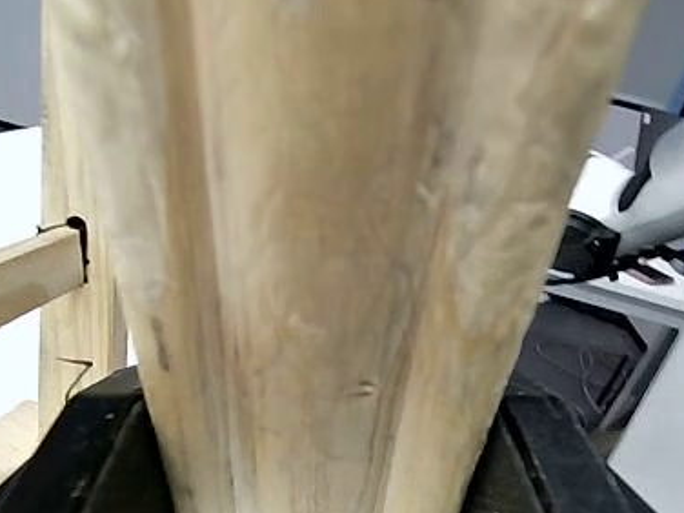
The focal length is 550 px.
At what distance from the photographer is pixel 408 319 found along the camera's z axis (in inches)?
2.25

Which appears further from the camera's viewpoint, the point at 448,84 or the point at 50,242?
the point at 50,242

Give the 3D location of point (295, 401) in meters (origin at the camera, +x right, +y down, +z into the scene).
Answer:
(-0.005, 0.017, 0.061)

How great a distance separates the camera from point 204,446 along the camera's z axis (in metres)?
0.068

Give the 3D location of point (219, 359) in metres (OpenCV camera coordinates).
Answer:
(-0.014, 0.012, 0.060)

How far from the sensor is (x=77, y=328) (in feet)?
0.762

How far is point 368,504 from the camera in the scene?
0.228ft

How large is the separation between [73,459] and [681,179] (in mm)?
400

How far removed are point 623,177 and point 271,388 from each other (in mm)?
428

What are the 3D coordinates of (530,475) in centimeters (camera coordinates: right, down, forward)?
(2.1, 2.5, 6.0)

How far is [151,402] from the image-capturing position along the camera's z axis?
0.222 feet

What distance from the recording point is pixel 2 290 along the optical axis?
0.623 feet

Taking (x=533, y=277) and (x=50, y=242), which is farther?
(x=50, y=242)

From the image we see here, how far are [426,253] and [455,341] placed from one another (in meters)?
0.011

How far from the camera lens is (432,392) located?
0.061 metres

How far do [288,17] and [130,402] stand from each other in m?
0.052

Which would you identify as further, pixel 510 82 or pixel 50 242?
pixel 50 242

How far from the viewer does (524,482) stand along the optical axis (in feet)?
0.198

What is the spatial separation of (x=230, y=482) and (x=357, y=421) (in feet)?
0.069

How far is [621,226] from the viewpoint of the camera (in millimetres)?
418
